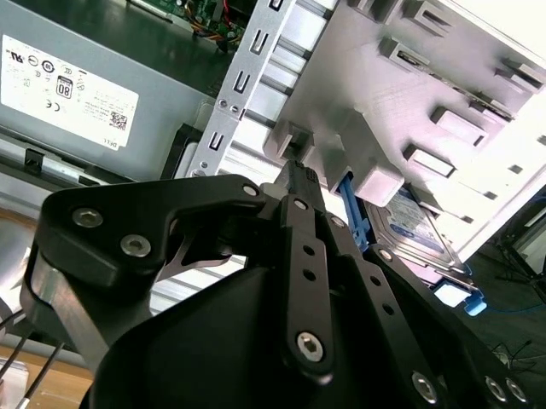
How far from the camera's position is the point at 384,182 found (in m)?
0.239

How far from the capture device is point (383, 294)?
9.1 centimetres

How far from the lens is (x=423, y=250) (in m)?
0.284

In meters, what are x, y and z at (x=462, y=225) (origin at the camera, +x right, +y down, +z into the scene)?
(0.246, 0.029, 0.432)

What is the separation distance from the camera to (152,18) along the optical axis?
297 mm

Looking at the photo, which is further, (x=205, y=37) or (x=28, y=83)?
(x=205, y=37)

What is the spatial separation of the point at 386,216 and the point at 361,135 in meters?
0.076

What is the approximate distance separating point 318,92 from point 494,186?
0.801 feet

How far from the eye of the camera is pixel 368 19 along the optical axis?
0.307 m

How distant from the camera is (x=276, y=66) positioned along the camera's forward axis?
33.8cm

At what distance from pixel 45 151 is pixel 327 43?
0.254 metres

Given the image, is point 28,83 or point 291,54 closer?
point 28,83

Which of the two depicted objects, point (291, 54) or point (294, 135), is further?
point (294, 135)

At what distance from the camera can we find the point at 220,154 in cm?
20.2

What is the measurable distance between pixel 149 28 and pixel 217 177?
0.212m

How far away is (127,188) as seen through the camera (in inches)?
3.53

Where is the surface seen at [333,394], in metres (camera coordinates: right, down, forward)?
(0.012, 0.037, 0.065)
